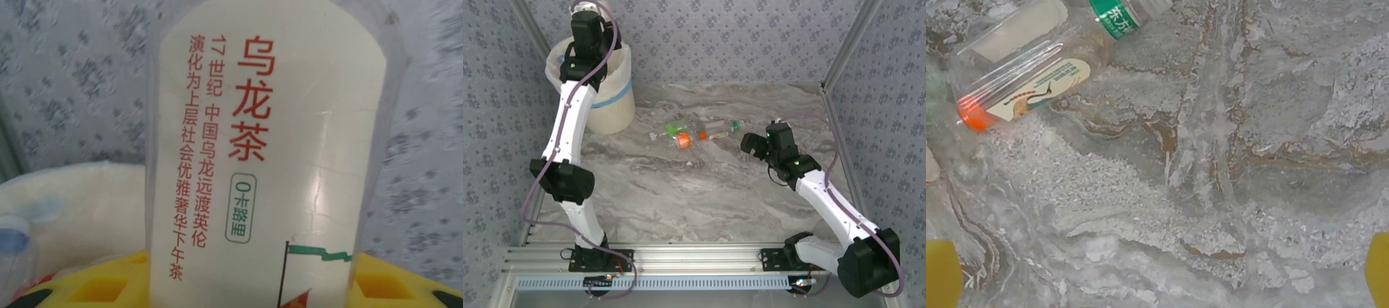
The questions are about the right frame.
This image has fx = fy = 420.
Along the camera's viewing axis, the green neck label at [1112, 10] is 0.274 m out.
In its own frame, the gripper should go toward the green neck label at [1112, 10] by 0.031 m to the left and 0.008 m up.
